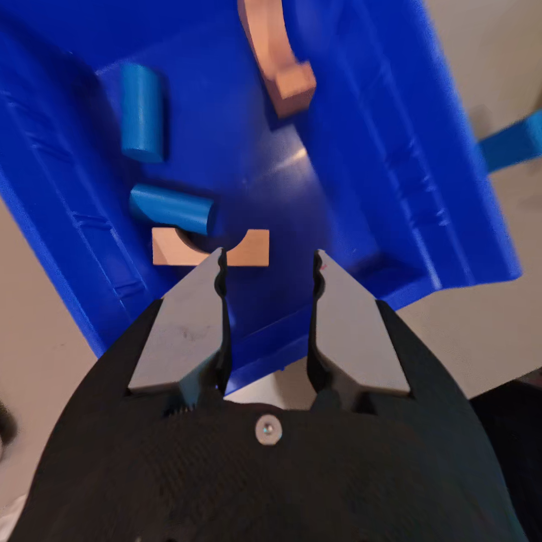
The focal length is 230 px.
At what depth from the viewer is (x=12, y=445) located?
21.6 centimetres

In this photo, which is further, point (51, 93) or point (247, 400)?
point (247, 400)

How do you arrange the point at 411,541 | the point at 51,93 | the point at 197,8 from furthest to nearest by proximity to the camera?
the point at 197,8
the point at 51,93
the point at 411,541

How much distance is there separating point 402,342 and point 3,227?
30.9 centimetres

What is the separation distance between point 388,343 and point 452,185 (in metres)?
0.112

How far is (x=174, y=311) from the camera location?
0.280ft

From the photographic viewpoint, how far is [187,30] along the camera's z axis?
189 millimetres

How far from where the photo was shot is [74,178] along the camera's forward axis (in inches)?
5.63

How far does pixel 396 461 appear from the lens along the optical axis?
4.5 centimetres

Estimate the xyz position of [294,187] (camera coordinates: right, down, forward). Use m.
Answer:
(0.021, -0.076, 0.209)

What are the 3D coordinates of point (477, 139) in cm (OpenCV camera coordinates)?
(19.9, -12.6, 21.9)

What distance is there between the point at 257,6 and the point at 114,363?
0.253 metres

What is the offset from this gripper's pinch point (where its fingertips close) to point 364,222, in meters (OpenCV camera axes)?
(0.089, -0.031, 0.063)

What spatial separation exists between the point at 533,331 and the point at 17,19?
497mm

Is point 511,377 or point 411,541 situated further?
point 511,377

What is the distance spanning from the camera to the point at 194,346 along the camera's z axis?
0.237 ft

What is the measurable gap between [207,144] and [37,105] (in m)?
0.107

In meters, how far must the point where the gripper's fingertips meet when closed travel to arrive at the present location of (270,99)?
0.146

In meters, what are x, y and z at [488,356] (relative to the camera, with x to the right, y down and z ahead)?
(0.227, 0.090, 0.237)

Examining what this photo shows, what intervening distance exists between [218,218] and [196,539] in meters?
0.196

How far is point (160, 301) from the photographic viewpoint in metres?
0.090

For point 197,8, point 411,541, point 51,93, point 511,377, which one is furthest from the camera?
point 511,377

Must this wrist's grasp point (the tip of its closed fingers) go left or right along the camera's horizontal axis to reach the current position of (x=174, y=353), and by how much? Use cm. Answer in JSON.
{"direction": "left", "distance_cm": 2.9}

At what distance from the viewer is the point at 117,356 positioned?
0.069m

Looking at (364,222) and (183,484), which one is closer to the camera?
(183,484)

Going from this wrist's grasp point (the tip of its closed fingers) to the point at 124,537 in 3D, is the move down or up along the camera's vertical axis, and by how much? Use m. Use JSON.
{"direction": "down", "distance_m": 0.058}

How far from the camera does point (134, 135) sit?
17.0 cm
